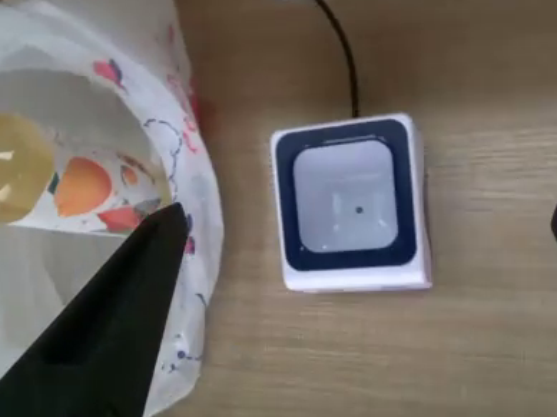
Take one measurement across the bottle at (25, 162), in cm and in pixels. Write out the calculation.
Real span ≈ 6.3 cm
Opposite edges: (18, 224), (30, 120)
Span in pixels = √((30 - 18)² + (224 - 120)²) = 105 px
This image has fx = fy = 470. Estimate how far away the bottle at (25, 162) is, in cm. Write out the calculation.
Distance = focal length · real span / span in pixels = 470 · 6.3 / 105 = 28.2 cm
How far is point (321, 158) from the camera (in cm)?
30.0
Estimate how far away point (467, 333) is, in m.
0.330
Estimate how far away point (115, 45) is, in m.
0.308
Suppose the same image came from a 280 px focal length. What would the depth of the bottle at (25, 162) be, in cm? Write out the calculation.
Distance = focal length · real span / span in pixels = 280 · 6.3 / 105 = 16.8 cm
